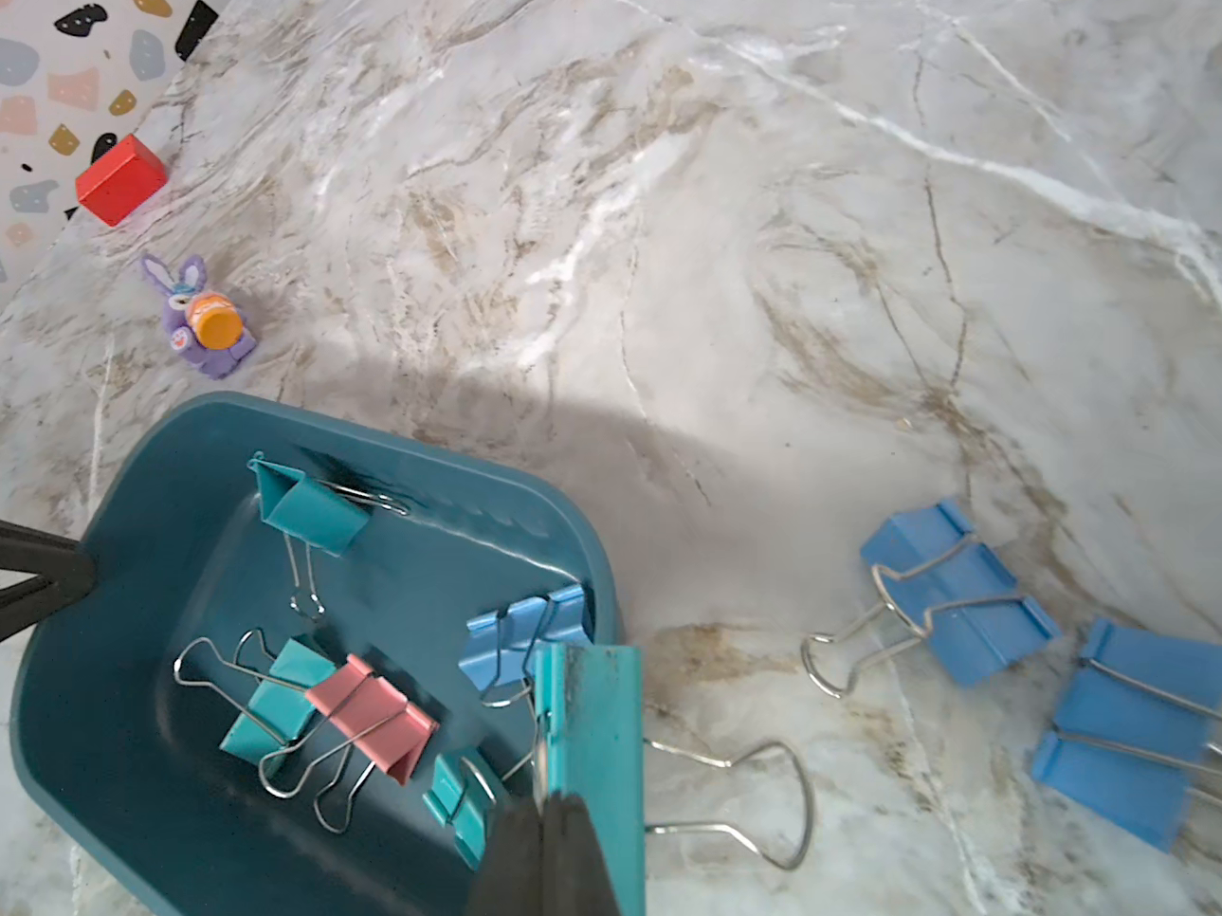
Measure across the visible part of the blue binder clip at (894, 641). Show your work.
Actual size ≈ 6.9 cm
Edge pixels: (830, 694), (997, 557)
Size in pixels = √((997 - 830)² + (694 - 557)²) = 216 px
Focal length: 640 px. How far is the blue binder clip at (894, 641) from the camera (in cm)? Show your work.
Depth = focal length × actual size / size in pixels = 640 × 6.9 / 216 = 20.4 cm
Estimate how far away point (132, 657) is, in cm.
30.3
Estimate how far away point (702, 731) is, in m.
0.23
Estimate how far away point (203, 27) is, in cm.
62.3
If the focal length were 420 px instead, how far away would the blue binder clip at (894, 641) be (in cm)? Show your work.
Depth = focal length × actual size / size in pixels = 420 × 6.9 / 216 = 13.4 cm
